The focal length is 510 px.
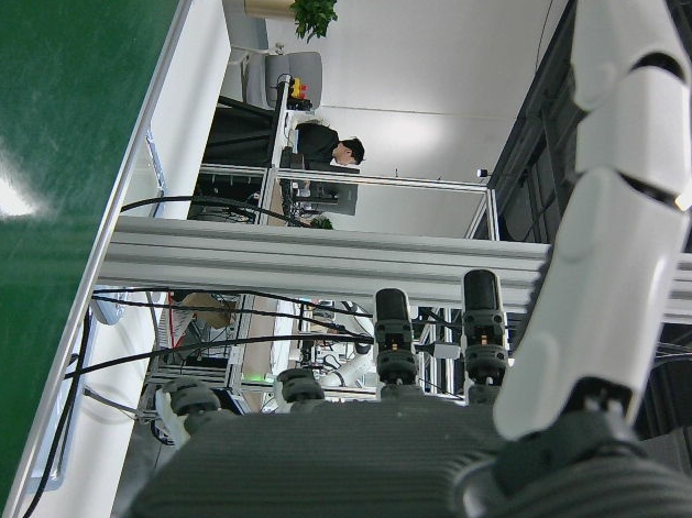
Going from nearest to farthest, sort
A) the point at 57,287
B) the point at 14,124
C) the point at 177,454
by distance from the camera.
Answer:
1. the point at 177,454
2. the point at 14,124
3. the point at 57,287

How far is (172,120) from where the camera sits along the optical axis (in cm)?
109.7

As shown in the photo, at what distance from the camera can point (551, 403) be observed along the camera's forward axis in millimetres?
147

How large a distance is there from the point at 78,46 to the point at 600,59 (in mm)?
254

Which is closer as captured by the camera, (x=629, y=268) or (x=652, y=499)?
(x=652, y=499)

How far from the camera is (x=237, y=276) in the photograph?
0.459m

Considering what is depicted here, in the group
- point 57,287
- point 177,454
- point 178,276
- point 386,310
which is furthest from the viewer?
point 178,276

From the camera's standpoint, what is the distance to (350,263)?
0.463 meters

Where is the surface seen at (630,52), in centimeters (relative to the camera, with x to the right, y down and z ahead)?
(9.7, -7.1, 17.3)

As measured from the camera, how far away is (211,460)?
13.9 centimetres

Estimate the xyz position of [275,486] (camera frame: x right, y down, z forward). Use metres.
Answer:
(-0.018, 0.059, 0.131)

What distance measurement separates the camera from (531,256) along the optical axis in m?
0.475

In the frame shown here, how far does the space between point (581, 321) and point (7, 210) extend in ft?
0.772

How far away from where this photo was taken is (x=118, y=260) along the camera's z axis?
46.4 cm

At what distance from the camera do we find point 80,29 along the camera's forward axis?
273 mm

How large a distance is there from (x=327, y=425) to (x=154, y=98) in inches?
12.42

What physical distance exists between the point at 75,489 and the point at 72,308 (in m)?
0.693

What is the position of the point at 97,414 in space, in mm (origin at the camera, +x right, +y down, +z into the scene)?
(-432, 269, 884)

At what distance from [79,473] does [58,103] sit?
0.773 meters

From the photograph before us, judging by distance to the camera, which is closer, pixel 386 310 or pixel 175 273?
pixel 386 310

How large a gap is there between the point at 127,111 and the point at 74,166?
3.02 inches

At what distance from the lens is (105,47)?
301 millimetres

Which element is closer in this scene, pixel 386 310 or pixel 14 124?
pixel 14 124
